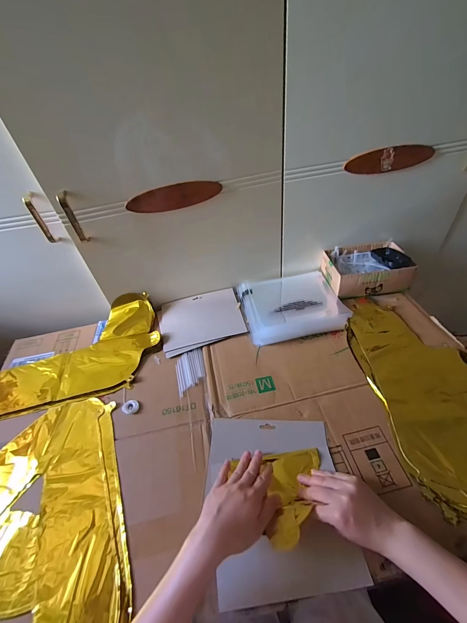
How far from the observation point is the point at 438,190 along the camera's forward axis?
0.695m

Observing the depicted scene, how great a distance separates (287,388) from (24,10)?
2.507ft

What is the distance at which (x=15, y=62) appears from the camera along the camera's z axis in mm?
447

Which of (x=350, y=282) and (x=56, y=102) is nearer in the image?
(x=56, y=102)

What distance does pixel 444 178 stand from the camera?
67.8cm

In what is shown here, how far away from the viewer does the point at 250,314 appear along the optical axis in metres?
0.675

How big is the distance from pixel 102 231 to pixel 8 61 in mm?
283

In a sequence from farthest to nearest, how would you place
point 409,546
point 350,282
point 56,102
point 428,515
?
point 350,282
point 56,102
point 428,515
point 409,546

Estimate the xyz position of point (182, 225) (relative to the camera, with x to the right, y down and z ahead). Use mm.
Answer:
(-122, -204, 663)

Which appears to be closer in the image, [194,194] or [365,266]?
[194,194]

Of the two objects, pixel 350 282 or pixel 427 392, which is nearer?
pixel 427 392

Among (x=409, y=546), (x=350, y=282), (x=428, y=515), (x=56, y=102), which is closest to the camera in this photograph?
(x=409, y=546)

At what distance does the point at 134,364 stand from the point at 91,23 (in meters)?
0.648

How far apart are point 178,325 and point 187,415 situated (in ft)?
0.748

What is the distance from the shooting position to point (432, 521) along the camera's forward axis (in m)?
0.389

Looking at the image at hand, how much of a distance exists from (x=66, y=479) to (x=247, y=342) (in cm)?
41.1

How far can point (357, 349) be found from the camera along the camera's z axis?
589 mm

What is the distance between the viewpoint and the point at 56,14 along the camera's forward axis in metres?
0.469

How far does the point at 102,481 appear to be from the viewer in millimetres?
457

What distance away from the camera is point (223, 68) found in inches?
24.02

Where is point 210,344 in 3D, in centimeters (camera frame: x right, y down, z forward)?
(-5.3, 7.6, 64.5)

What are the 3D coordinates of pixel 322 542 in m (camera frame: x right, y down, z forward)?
(0.119, 0.311, 0.377)

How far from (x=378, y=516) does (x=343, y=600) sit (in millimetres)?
183
